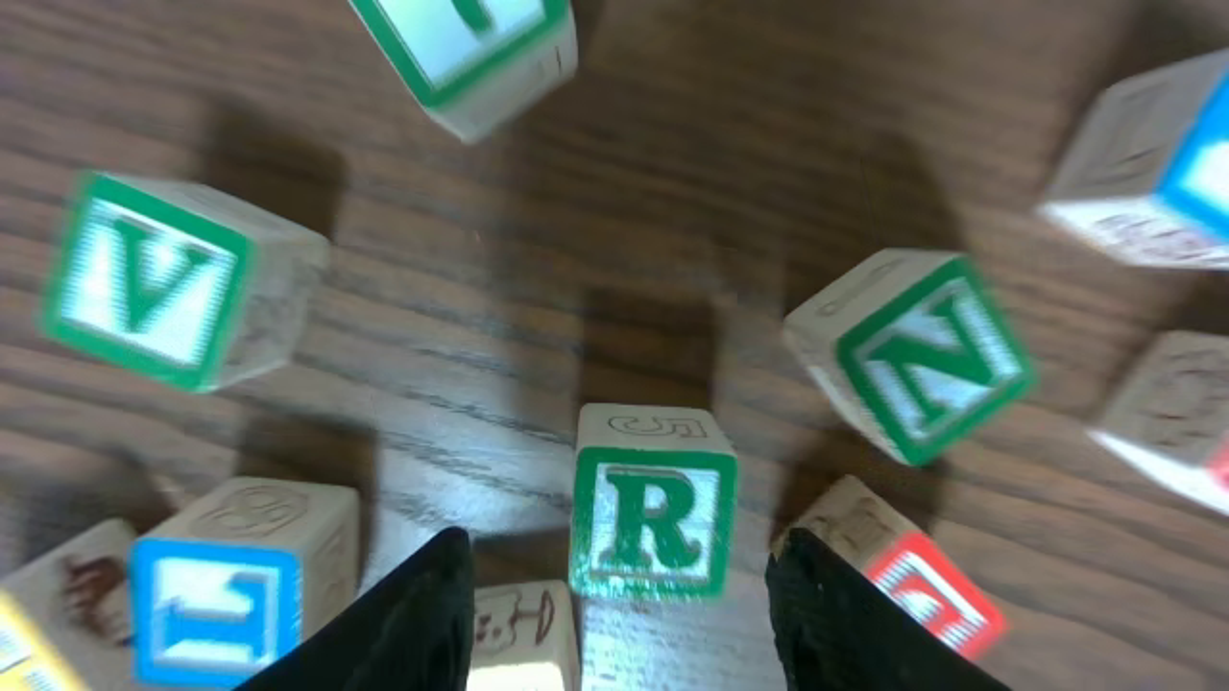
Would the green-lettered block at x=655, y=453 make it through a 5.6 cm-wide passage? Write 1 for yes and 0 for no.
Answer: 1
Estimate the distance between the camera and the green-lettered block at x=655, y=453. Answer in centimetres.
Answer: 11.4 cm from the camera.
